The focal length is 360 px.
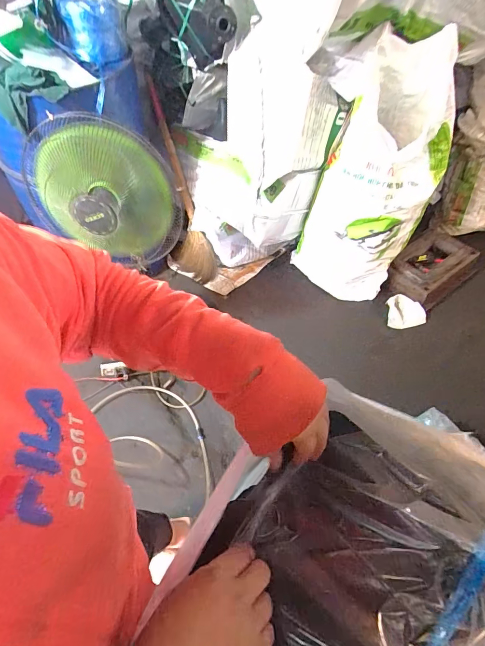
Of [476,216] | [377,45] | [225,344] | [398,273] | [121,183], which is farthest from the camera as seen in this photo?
[476,216]

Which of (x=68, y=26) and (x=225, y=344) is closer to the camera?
(x=225, y=344)

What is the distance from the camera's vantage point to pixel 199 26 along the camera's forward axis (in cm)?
128.0

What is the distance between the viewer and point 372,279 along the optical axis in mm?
1612

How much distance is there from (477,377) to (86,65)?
182.1 cm

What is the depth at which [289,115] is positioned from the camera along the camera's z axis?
1235 millimetres

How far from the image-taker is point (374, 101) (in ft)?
3.96

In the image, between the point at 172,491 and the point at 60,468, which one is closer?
the point at 60,468

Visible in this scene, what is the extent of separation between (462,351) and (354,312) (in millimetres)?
464

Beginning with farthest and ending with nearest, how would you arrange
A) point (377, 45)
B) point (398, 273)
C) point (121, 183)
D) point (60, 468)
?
point (398, 273) → point (377, 45) → point (121, 183) → point (60, 468)

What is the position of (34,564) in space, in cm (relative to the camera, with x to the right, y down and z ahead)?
(-9.9, 11.5, 17.2)

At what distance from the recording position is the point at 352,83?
1.26 meters

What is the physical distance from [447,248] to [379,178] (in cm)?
88.8

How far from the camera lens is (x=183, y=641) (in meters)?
0.23

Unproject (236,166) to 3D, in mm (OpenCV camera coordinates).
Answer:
(-24, -671, 1550)

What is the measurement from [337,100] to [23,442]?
148.3cm

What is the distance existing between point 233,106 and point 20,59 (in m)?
0.75

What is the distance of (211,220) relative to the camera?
1.73 m

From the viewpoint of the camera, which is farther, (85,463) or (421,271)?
(421,271)

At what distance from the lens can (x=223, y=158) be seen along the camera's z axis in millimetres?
1577

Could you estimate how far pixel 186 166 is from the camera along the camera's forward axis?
5.597 feet

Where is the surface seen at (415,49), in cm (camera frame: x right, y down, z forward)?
(61.0, -96.6, 127.0)

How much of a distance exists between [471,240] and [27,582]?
94.36 inches
